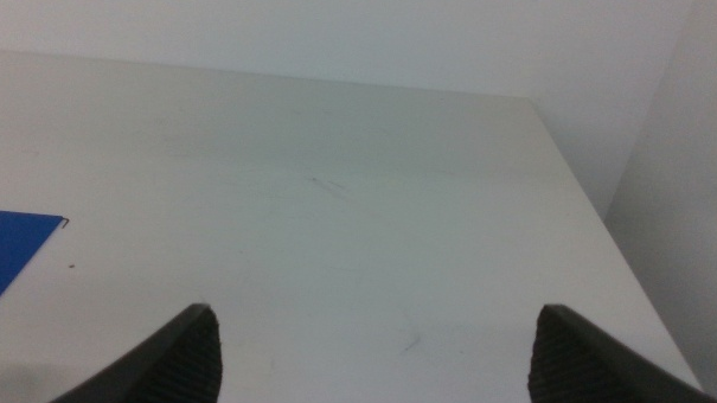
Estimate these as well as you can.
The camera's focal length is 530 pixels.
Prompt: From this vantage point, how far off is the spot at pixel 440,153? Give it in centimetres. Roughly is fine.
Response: 51 cm

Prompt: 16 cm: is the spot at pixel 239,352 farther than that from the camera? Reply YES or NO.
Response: YES

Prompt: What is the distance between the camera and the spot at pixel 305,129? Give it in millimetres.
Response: 533 mm

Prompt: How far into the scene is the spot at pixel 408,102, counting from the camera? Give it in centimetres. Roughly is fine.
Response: 62 cm

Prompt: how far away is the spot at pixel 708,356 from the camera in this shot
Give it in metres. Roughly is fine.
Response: 0.50 m

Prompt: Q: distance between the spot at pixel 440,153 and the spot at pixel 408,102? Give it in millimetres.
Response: 130 mm

